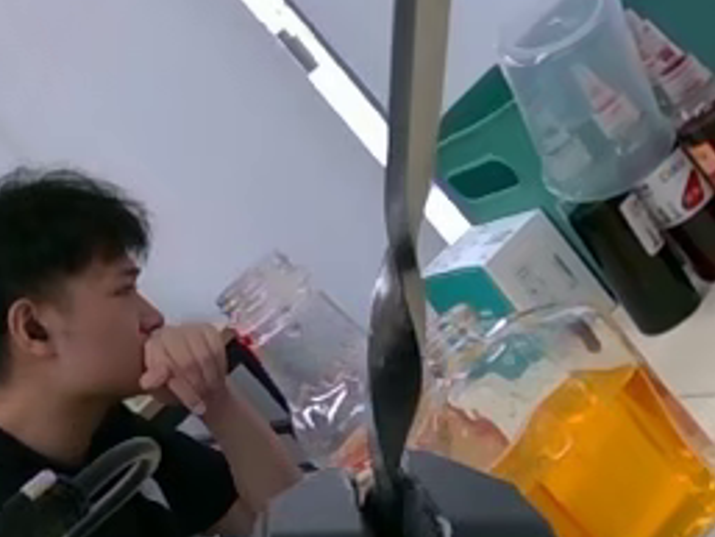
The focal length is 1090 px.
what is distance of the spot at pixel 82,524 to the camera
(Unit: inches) Maybe 11.2 inches.
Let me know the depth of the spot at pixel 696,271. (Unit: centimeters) It's roughly 63.7 centimeters from the lens.
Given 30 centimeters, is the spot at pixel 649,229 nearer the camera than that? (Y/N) N
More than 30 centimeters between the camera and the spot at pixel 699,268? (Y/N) Y
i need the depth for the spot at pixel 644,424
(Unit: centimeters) Roughly 39.6 centimeters.
